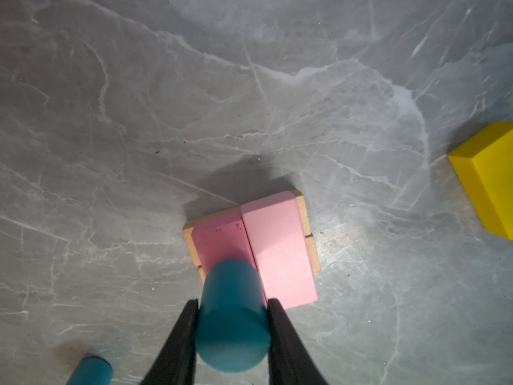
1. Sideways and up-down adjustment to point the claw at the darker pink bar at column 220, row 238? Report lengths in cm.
left: 0.5 centimeters; up: 1.4 centimeters
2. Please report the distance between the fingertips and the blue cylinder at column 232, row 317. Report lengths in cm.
1.4 centimeters
